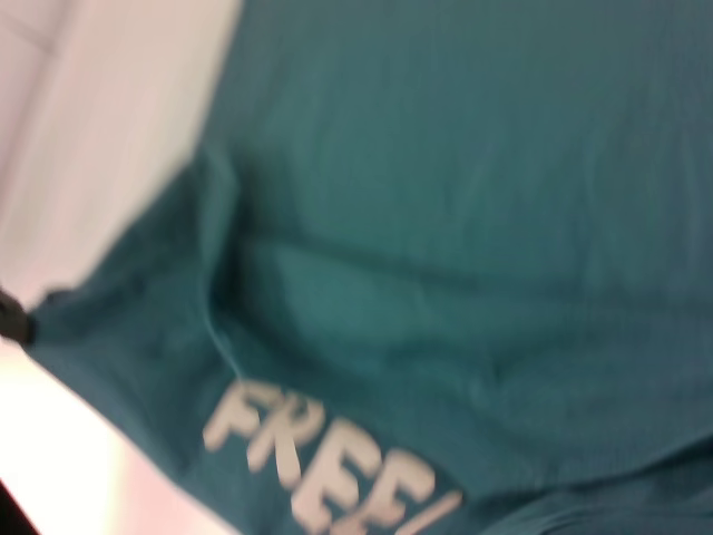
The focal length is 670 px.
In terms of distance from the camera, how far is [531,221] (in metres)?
0.321

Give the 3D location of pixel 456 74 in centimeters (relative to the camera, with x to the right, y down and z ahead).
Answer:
(5.1, -10.8, 37.3)

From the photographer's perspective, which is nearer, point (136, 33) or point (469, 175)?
point (469, 175)

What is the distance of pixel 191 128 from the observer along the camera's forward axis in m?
0.532

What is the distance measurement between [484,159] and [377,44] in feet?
0.399

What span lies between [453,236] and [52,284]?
1.406 ft

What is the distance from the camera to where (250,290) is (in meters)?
0.436

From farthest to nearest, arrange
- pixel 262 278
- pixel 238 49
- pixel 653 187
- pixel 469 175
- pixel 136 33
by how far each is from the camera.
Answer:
pixel 136 33 > pixel 238 49 > pixel 262 278 > pixel 469 175 > pixel 653 187

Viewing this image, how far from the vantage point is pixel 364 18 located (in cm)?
43.0

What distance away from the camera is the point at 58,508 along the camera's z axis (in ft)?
1.723

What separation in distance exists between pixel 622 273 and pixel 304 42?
28.1 cm

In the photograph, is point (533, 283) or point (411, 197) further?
point (411, 197)

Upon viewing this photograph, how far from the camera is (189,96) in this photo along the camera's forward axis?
54.4 centimetres

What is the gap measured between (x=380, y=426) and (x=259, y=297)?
0.439 ft

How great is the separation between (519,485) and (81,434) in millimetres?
379

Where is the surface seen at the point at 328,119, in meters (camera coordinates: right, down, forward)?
(-0.023, -0.096, 0.432)

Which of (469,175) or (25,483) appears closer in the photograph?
(469,175)

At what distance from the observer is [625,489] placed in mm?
262

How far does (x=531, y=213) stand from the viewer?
32.2 cm

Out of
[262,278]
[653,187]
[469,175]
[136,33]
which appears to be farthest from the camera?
[136,33]

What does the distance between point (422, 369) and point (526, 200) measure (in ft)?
0.320

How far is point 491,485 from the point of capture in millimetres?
291

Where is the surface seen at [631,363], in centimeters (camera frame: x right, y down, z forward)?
(10.9, 3.8, 27.6)
